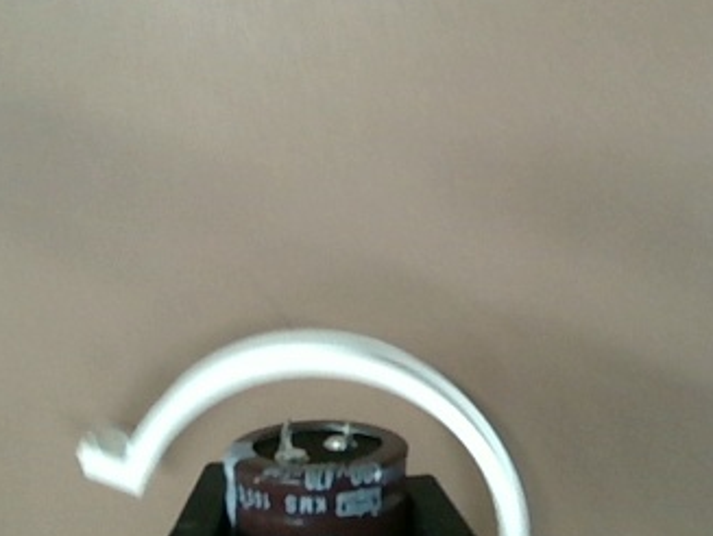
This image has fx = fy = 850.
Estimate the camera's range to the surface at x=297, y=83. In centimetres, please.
32.1
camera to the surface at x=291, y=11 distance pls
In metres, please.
0.315
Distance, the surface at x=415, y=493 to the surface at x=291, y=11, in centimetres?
21.7
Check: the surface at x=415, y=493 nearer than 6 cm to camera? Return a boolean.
false
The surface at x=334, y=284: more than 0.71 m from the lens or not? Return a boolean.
false
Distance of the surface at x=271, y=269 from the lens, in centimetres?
33.8
